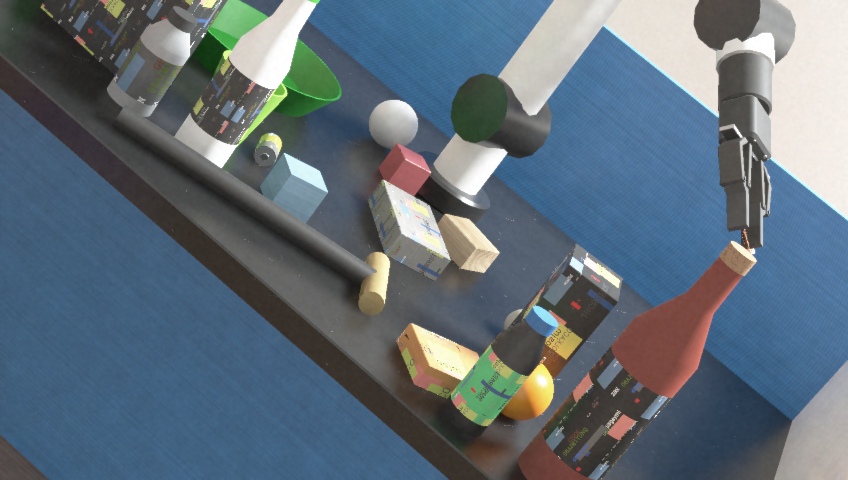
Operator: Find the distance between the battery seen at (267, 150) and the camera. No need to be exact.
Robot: Approx. 169 cm
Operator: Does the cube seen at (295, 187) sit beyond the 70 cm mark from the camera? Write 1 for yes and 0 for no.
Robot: 1
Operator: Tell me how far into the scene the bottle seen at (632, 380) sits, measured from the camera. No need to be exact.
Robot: Approx. 140 cm
